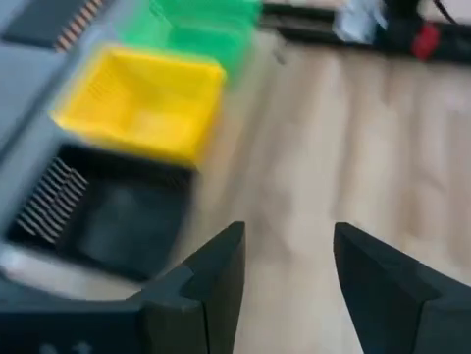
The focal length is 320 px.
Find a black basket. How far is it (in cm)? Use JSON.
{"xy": [103, 210], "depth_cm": 35.2}
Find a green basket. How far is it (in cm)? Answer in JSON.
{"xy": [196, 28], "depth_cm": 45.9}
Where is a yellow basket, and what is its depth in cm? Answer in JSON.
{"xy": [139, 106], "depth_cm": 42.2}
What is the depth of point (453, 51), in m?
0.476
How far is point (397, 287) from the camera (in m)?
0.065
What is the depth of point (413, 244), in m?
0.364
